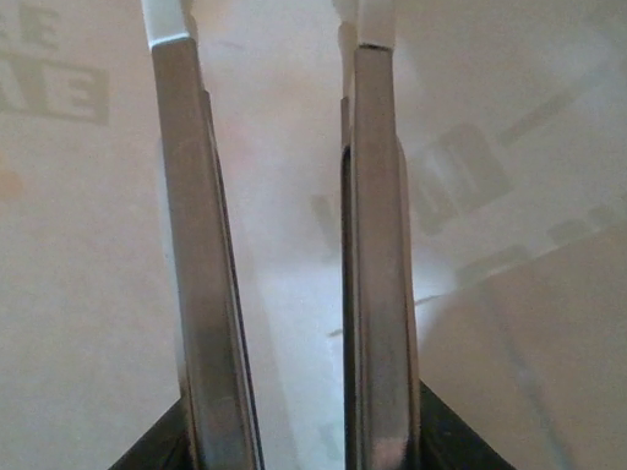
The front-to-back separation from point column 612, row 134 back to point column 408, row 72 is 3 cm.
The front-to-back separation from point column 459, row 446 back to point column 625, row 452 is 7 cm.
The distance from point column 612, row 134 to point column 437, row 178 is 5 cm.
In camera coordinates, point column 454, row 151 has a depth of 15 cm.
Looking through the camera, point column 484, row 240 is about 15 cm away.
